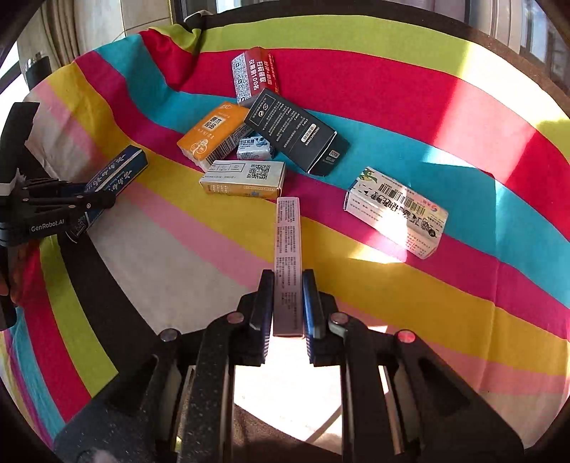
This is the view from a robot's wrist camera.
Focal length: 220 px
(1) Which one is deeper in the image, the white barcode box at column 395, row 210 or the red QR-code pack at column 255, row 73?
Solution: The red QR-code pack
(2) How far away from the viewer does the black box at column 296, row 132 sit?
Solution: 6.2 inches
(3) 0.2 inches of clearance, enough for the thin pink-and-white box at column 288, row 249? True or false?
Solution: False
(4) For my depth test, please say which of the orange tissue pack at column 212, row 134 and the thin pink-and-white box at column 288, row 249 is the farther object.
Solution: The orange tissue pack
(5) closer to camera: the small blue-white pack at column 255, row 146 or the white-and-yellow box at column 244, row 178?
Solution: The white-and-yellow box
